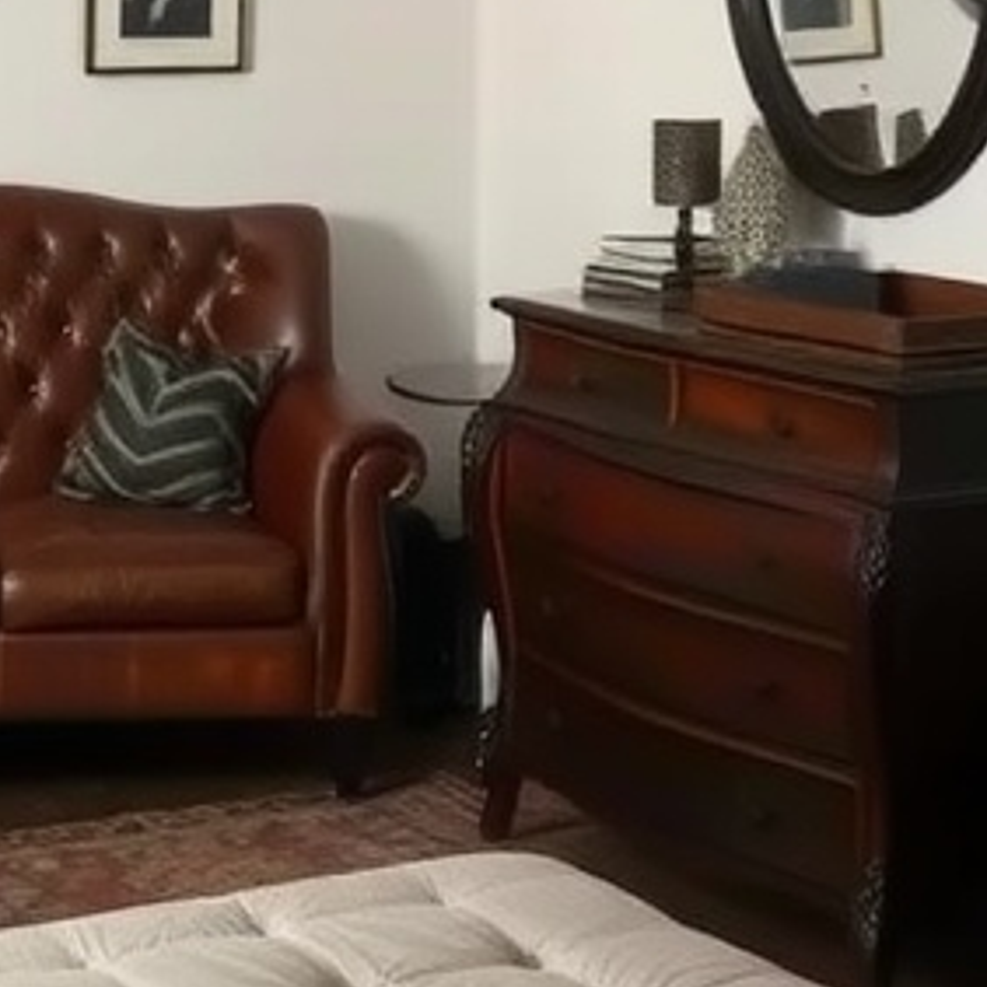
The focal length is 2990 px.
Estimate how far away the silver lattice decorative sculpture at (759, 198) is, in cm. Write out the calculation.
Opposite edges: (754, 122), (754, 269)
Actual size ≈ 26.6 cm
Size in pixels = 269 - 122 = 147 px
Depth = focal length × actual size / size in pixels = 2990 × 26.6 / 147 = 541.0 cm
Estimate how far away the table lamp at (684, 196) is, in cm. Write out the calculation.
Opposite edges: (686, 120), (686, 296)
Actual size ≈ 30.5 cm
Size in pixels = 296 - 120 = 176 px
Depth = focal length × actual size / size in pixels = 2990 × 30.5 / 176 = 518.2 cm
